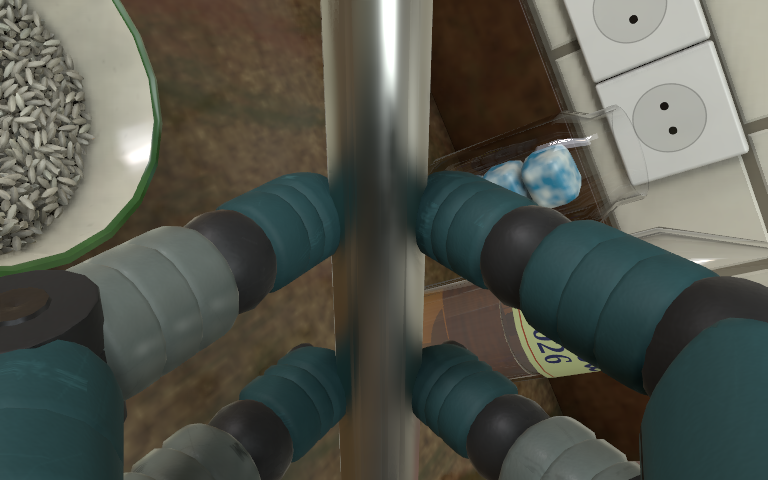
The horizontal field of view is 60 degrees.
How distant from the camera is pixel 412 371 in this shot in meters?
0.12

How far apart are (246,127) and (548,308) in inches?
12.58

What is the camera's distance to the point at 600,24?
1.607 feet

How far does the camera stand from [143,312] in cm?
8.1

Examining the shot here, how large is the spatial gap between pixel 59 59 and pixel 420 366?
0.21m

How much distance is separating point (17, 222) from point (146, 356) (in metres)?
0.18

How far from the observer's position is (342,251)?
0.11 metres

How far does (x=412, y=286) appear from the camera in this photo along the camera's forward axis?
0.12 meters

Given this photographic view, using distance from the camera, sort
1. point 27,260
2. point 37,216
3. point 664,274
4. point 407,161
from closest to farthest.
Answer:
point 664,274, point 407,161, point 27,260, point 37,216

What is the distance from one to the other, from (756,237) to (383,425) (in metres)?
0.47

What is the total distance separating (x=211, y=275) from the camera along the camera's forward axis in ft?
0.29

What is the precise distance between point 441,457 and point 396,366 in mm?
356

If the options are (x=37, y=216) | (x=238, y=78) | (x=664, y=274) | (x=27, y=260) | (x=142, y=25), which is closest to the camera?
(x=664, y=274)

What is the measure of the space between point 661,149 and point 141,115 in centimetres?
38.4

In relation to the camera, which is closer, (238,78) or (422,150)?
(422,150)

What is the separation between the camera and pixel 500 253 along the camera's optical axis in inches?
3.81

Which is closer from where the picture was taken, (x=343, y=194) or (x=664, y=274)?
(x=664, y=274)

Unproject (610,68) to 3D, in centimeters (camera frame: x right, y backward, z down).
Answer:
(16.8, -49.7, -12.7)

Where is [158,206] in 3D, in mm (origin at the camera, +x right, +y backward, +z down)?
(-108, -322, -16)

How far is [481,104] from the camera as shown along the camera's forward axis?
554 mm

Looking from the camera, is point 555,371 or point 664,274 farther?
point 555,371

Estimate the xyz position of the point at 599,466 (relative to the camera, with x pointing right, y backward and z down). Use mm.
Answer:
(33, -103, 35)

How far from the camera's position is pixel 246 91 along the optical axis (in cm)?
39.1
